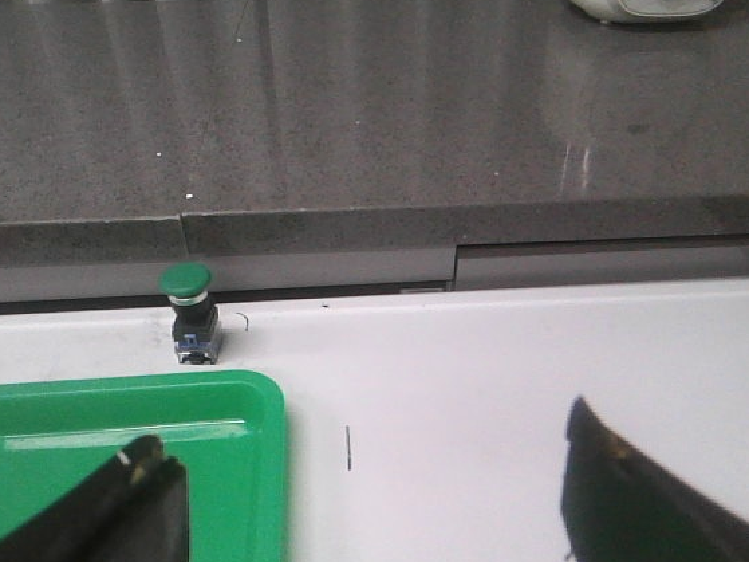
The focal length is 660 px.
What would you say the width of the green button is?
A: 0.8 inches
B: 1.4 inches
B
